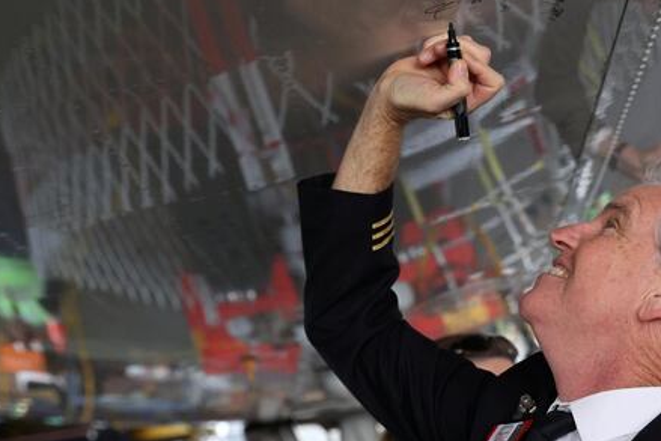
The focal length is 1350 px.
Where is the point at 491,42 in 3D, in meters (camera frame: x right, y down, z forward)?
(0.40, -0.44, 3.32)

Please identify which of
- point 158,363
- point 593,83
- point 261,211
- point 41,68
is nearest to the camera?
point 41,68

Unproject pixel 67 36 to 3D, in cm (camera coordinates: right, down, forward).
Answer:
(-57, -40, 296)

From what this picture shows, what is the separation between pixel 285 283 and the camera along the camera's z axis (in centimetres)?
619

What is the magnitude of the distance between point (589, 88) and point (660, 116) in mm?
497

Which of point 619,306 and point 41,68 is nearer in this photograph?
point 619,306

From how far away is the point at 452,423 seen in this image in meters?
2.55

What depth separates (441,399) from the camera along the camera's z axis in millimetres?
2571

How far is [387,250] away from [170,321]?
416 cm

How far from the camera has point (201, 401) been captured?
10443 mm

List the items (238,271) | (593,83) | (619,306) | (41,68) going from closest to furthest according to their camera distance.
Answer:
1. (619,306)
2. (41,68)
3. (593,83)
4. (238,271)

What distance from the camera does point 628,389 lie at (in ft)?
7.20

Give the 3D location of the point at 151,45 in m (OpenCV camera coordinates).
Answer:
(-0.41, -0.40, 3.09)

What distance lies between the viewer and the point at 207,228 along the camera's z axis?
4.78 m

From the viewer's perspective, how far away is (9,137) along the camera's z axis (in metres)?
3.61

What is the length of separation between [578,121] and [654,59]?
54 cm

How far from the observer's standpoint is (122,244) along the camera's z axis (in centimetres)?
481

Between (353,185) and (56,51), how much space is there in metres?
0.91

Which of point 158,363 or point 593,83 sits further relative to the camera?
point 158,363

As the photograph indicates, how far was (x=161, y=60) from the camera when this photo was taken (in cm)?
319

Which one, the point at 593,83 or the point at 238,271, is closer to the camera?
the point at 593,83

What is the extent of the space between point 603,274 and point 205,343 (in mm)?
5438

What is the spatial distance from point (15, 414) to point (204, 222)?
6.04 meters
